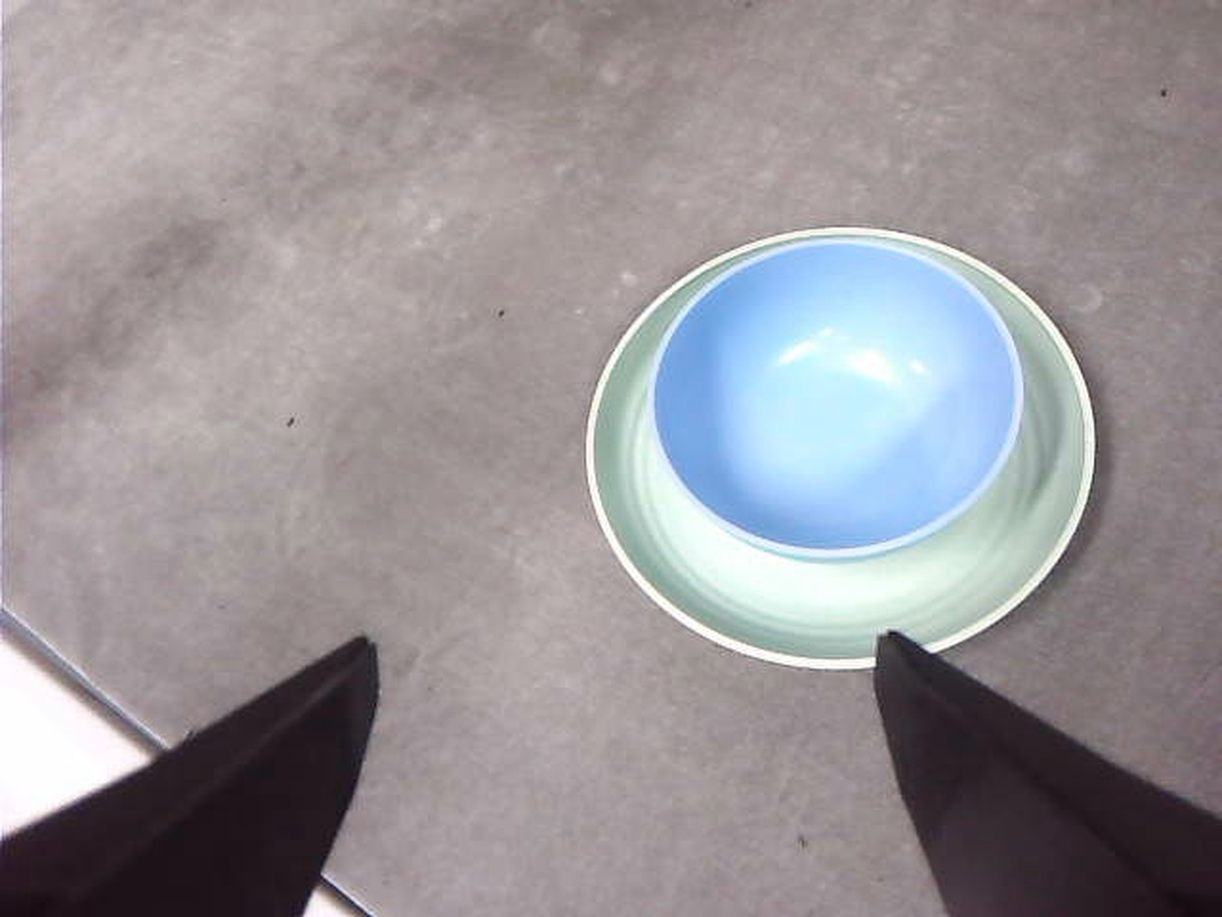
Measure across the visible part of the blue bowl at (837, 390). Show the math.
Real span ≈ 13.3 cm
Opposite edges: (672, 469), (1004, 326)
Span in the image = √((1004 - 672)² + (469 - 326)²) = 361 px
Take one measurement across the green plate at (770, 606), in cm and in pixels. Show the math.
Real span ≈ 19.9 cm
Opposite edges: (594, 505), (1084, 389)
Span in the image = √((1084 - 594)² + (505 - 389)²) = 504 px
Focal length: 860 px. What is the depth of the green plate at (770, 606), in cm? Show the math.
Depth = focal length × real span / span in the image = 860 × 19.9 / 504 = 34.0 cm
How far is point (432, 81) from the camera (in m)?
0.542
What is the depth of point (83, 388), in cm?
49.2
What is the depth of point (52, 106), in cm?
62.3
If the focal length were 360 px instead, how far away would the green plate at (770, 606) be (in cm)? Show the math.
Depth = focal length × real span / span in the image = 360 × 19.9 / 504 = 14.2 cm
